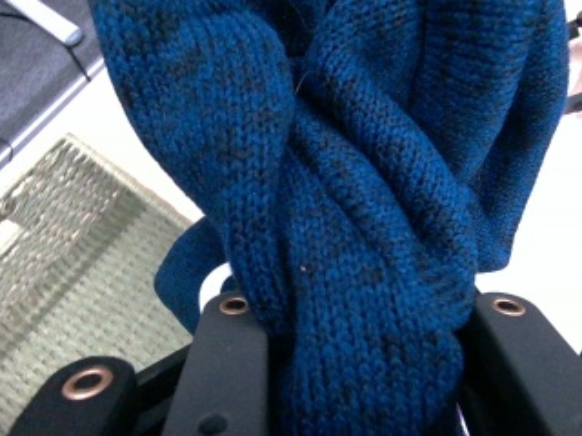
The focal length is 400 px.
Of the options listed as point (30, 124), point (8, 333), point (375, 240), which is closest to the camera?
point (375, 240)

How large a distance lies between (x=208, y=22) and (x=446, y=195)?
5.4cm

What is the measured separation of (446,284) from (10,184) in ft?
1.177

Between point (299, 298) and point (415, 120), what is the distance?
0.046 metres

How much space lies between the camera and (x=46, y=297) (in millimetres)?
409

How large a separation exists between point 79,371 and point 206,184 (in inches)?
1.46

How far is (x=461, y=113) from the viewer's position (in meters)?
0.078

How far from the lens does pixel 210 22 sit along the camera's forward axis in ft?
0.237

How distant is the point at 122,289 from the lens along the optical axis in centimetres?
40.5

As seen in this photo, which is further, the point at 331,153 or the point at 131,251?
the point at 131,251

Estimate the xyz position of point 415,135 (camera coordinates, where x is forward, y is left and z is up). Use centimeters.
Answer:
(7.6, -2.4, 1.6)

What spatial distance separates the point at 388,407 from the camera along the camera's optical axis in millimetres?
62

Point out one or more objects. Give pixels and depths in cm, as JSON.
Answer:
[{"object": "knit", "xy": [355, 209], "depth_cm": 7.1}]

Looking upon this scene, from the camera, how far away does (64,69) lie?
1368mm

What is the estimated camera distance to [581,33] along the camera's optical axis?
44.7 centimetres

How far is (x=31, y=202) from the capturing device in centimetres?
34.8

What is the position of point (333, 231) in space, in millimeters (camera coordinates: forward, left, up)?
(71, -8, -2)

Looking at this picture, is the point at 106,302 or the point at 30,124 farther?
the point at 30,124
